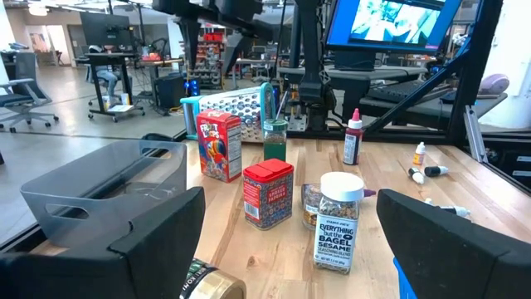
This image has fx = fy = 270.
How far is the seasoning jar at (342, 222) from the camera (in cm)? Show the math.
Physical size ~ 4.4 cm
Edge pixels: (317, 220), (357, 224)
Size in pixels = sqrt((357 - 317)**2 + (224 - 220)**2) = 40 px
Distance from the camera = focal length * physical size / size in pixels = 270 * 4.4 / 40 = 29.7 cm
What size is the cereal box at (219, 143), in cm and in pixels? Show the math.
Physical size ~ 13.7 cm
Edge pixels: (219, 111), (219, 178)
Size in pixels = 178 - 111 = 67 px
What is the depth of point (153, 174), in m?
0.513
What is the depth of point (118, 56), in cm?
337.1
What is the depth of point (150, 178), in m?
0.504
